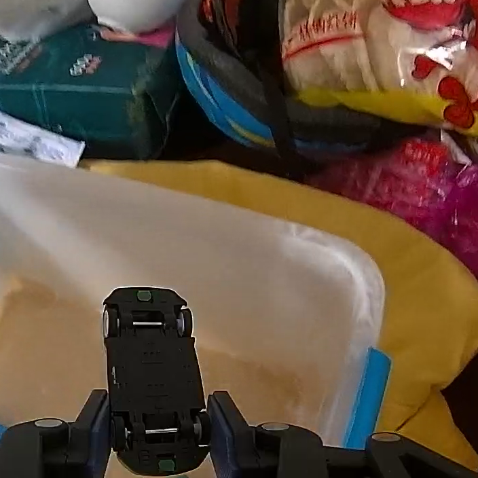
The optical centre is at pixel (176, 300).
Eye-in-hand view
<question>Give me the signed offset of the black toy car from the camera along each of the axes x right, y down, z forward, in cm.</question>
<answer>(-0.3, 2.2, 14.1)</answer>
